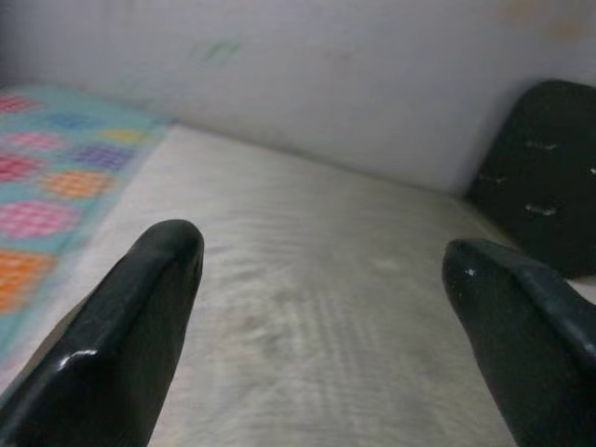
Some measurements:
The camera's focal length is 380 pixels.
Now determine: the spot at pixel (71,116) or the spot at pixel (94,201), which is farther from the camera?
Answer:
the spot at pixel (71,116)
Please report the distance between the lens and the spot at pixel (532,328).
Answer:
6.7 cm
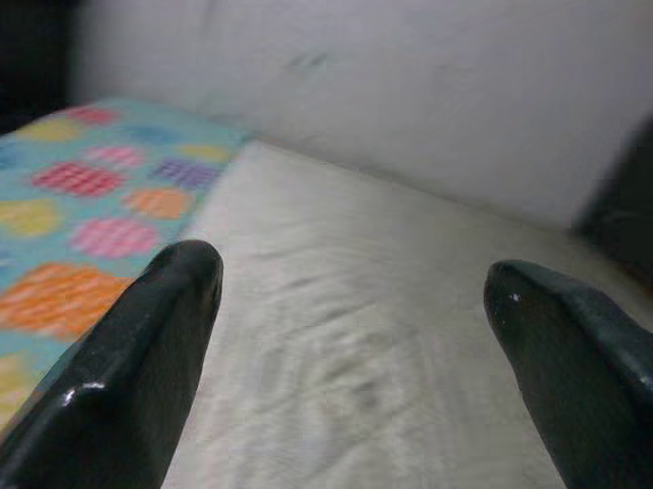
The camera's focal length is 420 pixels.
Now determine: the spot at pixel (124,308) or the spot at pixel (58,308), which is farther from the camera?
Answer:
the spot at pixel (58,308)
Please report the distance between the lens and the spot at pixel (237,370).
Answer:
54.0 cm
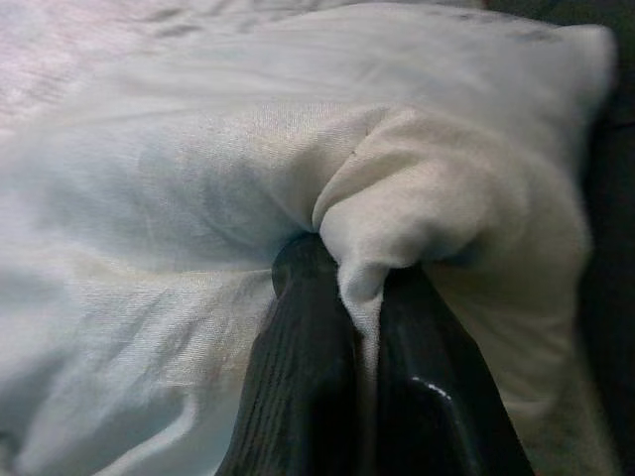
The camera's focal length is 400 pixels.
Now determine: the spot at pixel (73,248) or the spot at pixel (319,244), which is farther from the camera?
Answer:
the spot at pixel (73,248)
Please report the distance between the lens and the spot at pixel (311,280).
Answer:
7.0 cm
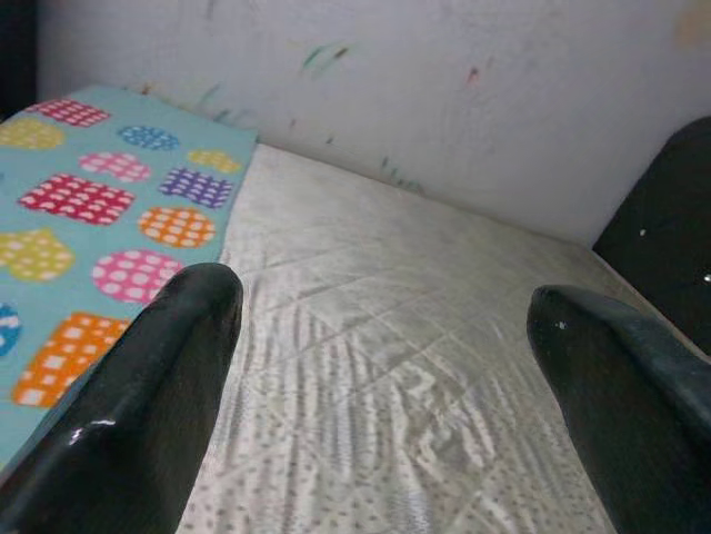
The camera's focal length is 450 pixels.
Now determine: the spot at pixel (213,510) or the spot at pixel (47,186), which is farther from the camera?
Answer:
the spot at pixel (47,186)
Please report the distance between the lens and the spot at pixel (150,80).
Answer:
117.9 cm
